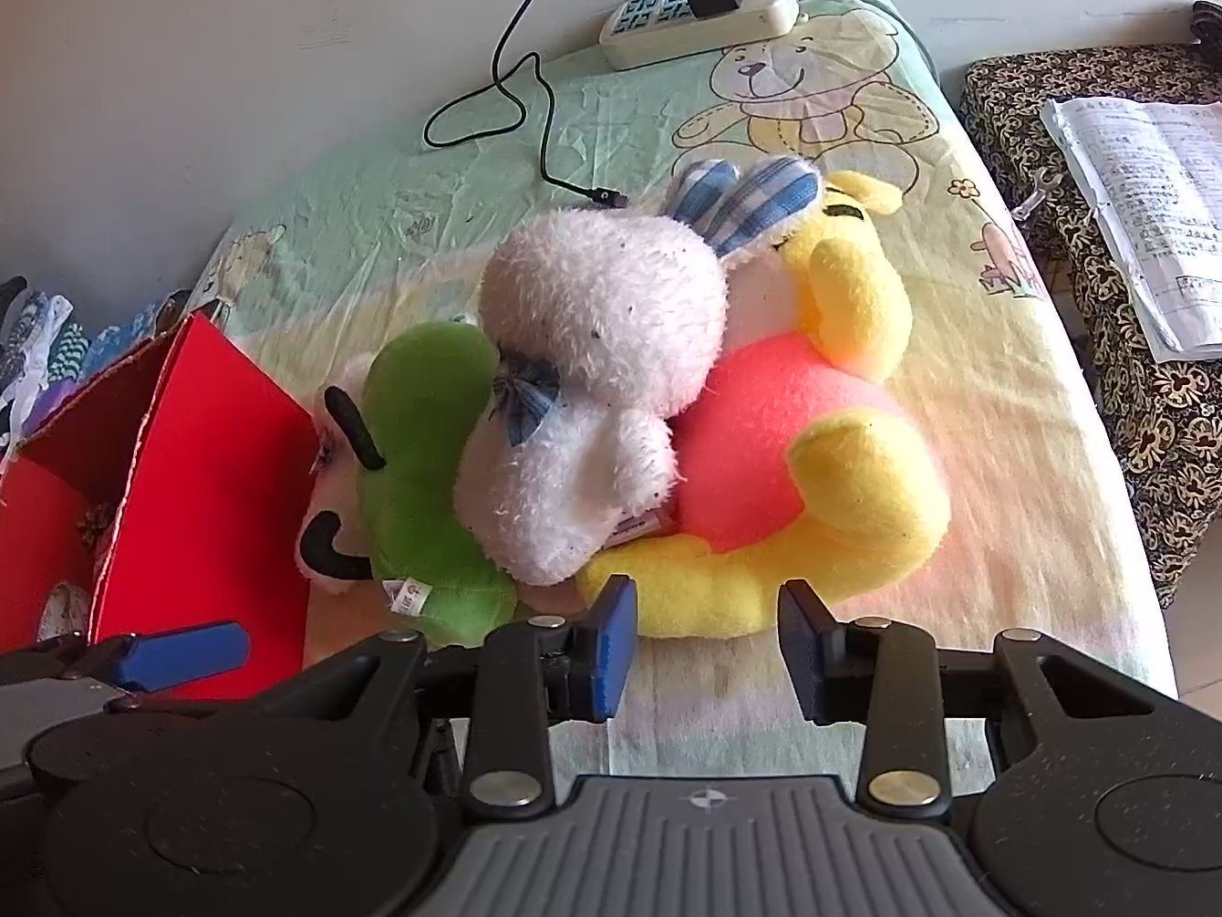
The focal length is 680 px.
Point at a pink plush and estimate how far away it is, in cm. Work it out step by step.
Location: (767, 390)
Edges: (677, 516), (832, 366)
Span in pixels = √((832 − 677)² + (516 − 366)²) = 216 px
Real span ≈ 6.8 cm
Distance from the camera = focal length × real span ÷ span in pixels = 680 × 6.8 ÷ 216 = 21.4 cm
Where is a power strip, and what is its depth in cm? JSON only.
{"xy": [656, 27], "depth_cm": 49.1}
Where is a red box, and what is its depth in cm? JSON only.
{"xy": [185, 439], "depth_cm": 25.9}
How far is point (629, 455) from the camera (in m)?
0.185
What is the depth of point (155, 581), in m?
0.220
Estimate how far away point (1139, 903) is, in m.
0.036
